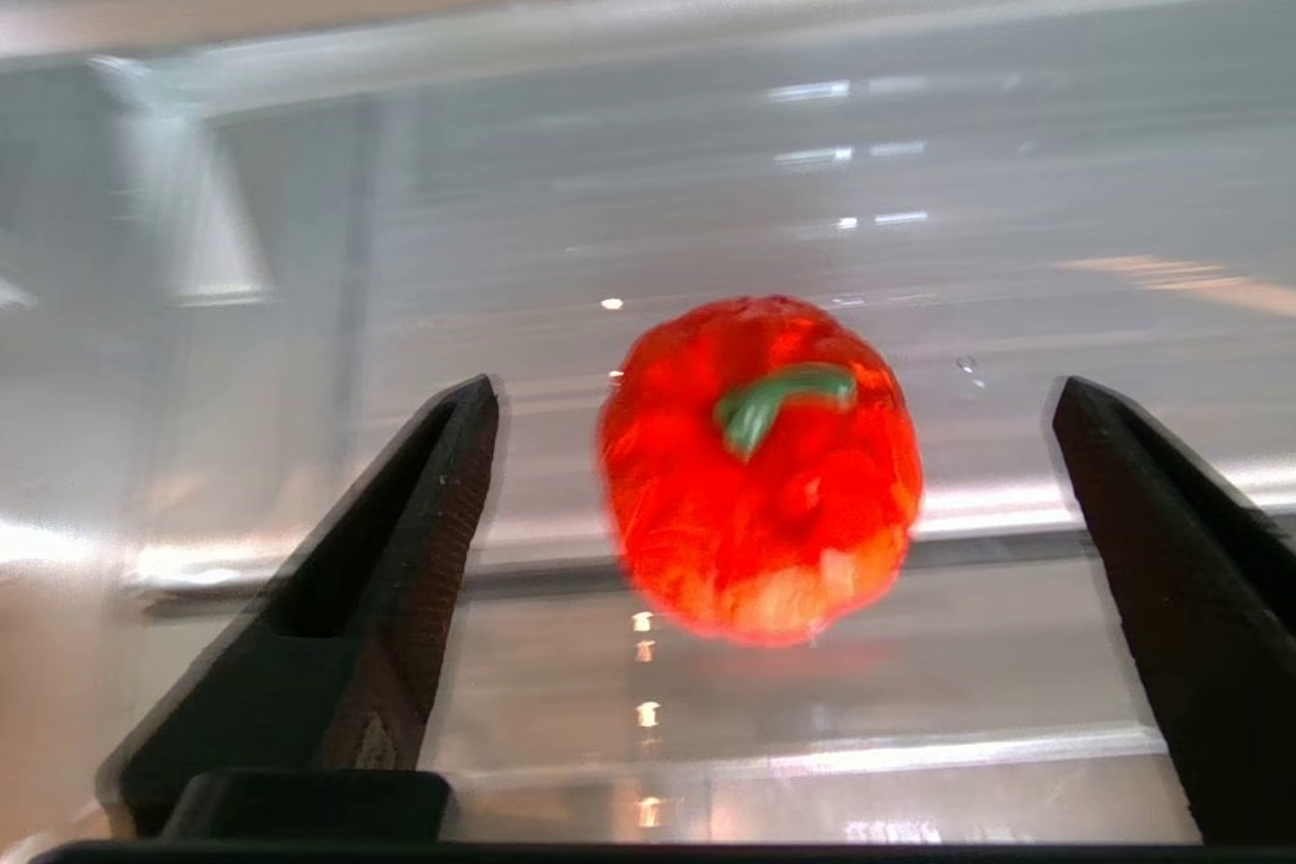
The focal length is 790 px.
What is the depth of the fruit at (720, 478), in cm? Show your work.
Actual span ≈ 7.1 cm
Endpoints: (607, 500), (917, 442)
Span in the image = √((917 − 607)² + (500 − 442)²) = 315 px
Distance = focal length × actual span / span in the image = 790 × 7.1 / 315 = 17.8 cm
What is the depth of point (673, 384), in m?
0.17
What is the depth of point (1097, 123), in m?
0.23
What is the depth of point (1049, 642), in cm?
26.2
